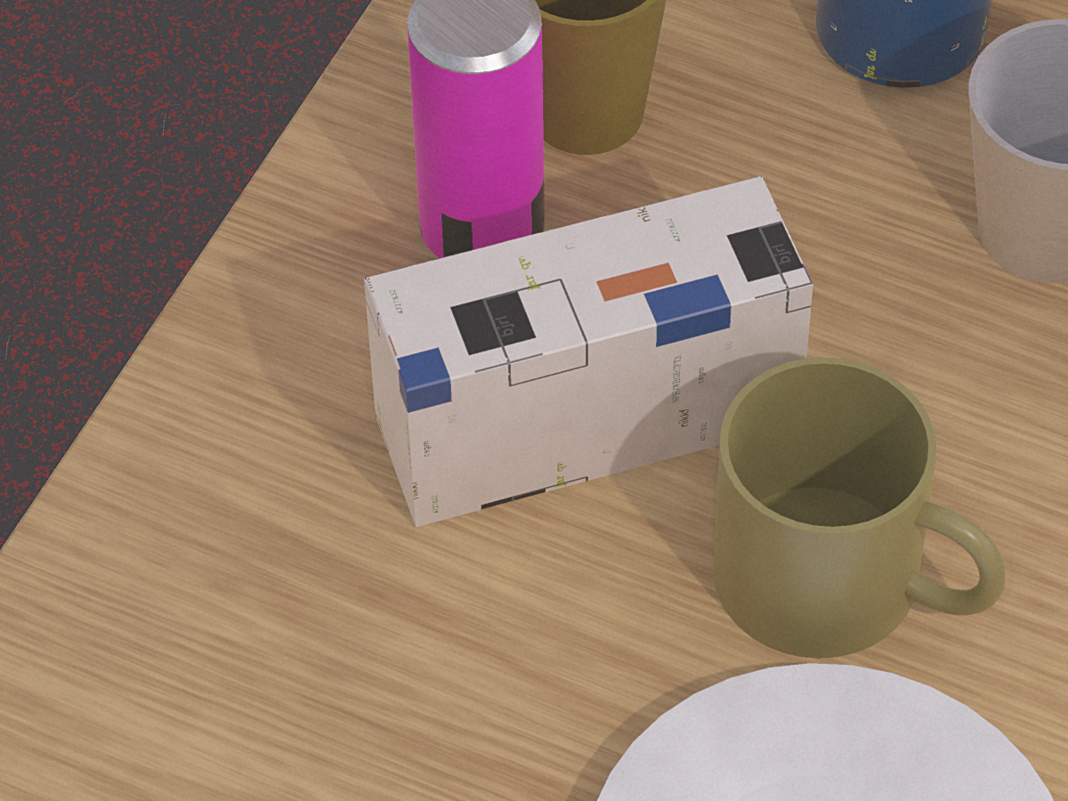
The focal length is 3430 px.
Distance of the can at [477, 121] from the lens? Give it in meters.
1.36
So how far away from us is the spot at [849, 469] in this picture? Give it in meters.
1.36
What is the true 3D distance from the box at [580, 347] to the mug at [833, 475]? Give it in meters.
0.13
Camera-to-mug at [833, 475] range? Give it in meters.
1.37
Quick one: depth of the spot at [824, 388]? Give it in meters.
1.32
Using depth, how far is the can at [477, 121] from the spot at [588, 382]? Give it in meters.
0.12
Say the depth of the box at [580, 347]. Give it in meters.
1.31
